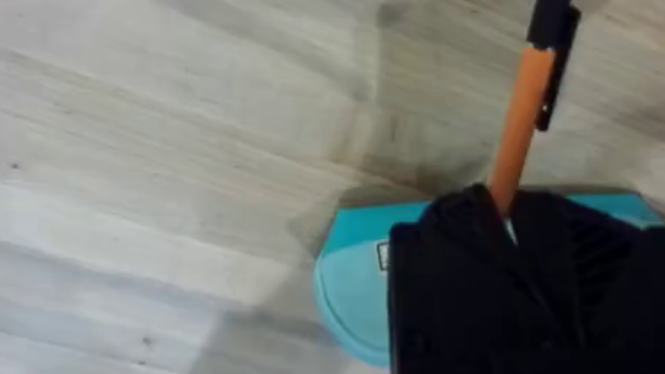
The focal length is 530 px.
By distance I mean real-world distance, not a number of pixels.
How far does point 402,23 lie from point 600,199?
17.2 centimetres

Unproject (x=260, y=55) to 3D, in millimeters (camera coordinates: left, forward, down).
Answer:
(40, 295, -73)

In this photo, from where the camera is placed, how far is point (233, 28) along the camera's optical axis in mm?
287

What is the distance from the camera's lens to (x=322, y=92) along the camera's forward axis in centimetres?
30.5

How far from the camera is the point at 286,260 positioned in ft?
1.232

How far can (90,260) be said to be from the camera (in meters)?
0.380

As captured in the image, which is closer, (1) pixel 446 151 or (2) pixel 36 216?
(1) pixel 446 151

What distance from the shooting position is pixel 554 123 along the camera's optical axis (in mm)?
310

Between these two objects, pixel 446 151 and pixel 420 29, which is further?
pixel 446 151

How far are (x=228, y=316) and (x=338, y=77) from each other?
207mm

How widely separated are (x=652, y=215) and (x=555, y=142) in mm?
79

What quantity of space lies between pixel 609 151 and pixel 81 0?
0.315 meters

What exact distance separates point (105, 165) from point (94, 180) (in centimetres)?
1.4

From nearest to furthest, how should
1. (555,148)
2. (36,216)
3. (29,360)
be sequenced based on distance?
(555,148) → (36,216) → (29,360)

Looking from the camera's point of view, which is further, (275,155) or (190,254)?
(190,254)

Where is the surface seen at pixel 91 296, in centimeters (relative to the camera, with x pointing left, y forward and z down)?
(17.0, 39.7, 7.7)

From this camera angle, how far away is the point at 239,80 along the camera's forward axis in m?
0.304

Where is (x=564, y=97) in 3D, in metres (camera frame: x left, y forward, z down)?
(-0.138, 0.300, -0.053)

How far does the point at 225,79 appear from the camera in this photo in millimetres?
303

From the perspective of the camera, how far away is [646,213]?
1.044 feet

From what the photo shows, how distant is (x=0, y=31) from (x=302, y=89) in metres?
0.160

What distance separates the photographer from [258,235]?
1.195 feet

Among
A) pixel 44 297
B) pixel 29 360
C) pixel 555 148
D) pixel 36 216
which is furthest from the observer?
pixel 29 360
